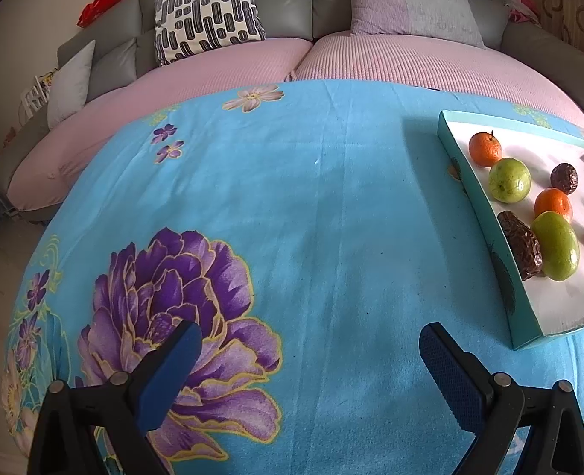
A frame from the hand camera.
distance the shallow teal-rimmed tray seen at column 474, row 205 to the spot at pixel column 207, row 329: 21 centimeters.
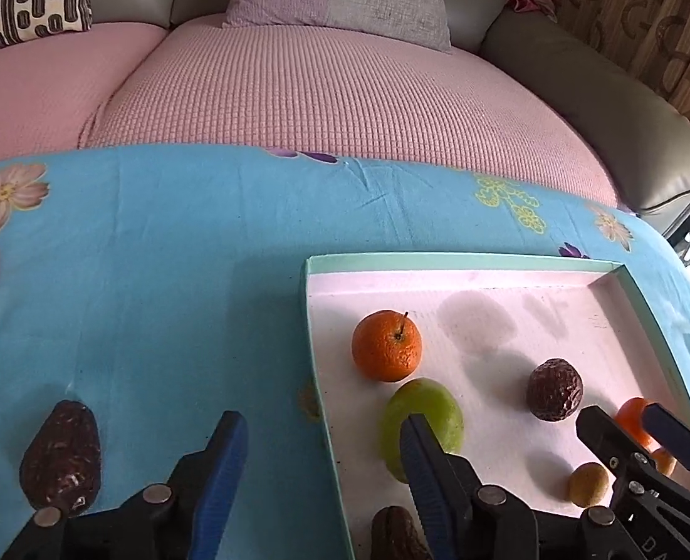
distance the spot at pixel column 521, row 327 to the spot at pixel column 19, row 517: 30 centimeters.
